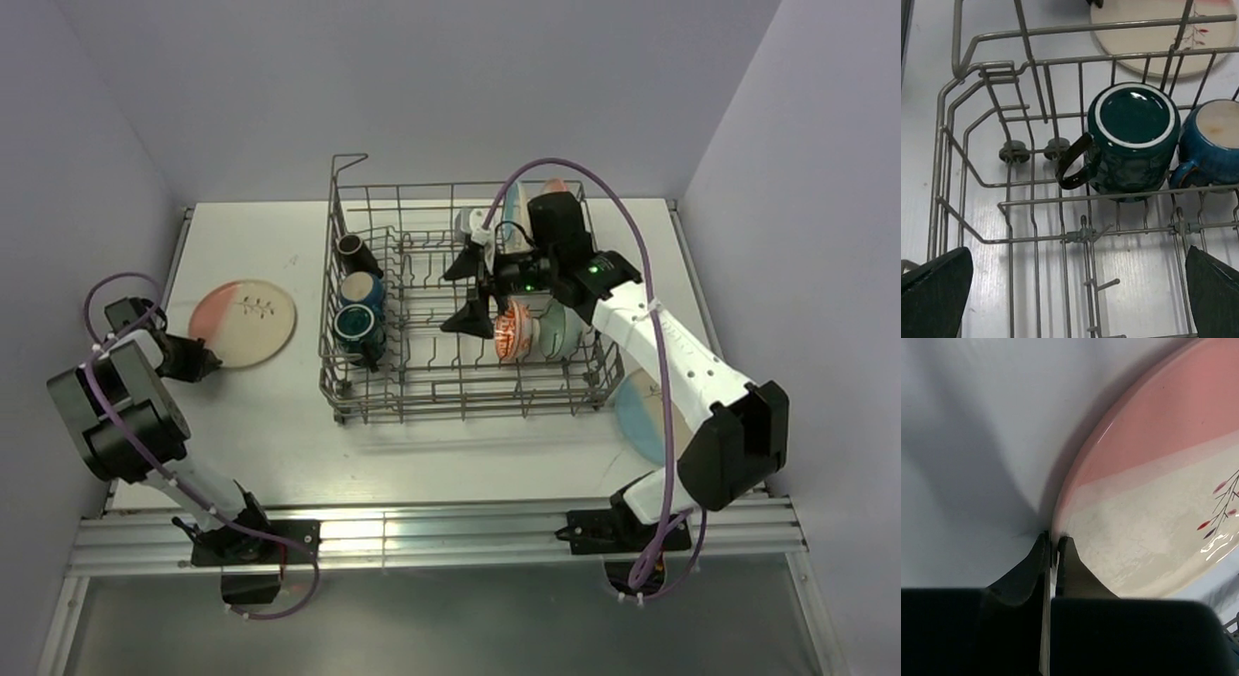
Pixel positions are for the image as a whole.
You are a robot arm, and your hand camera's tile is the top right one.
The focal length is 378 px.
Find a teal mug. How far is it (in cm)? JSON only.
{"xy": [1133, 126], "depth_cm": 32.6}
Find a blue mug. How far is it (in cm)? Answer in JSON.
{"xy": [1222, 137], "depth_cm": 34.8}
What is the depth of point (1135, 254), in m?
0.413
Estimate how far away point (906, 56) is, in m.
0.514
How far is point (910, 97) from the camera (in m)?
0.491
